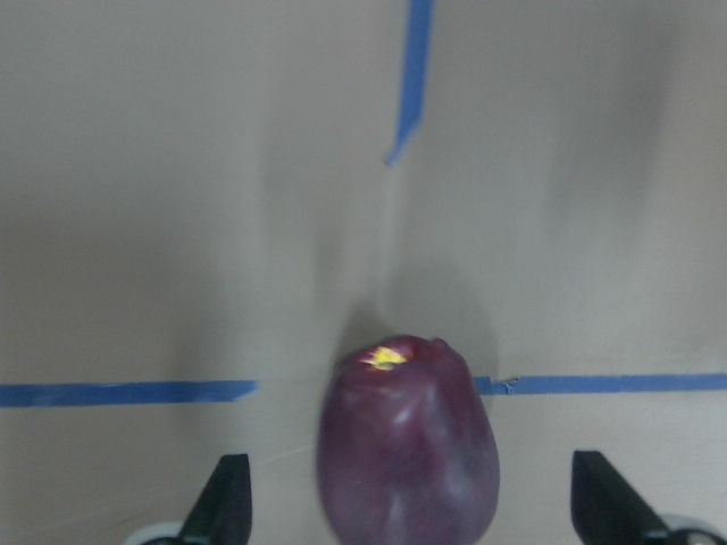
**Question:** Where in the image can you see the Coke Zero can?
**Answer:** The camera can't see the Coke Zero can from here.

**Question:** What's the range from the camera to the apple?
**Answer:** It's about 18 cm away.

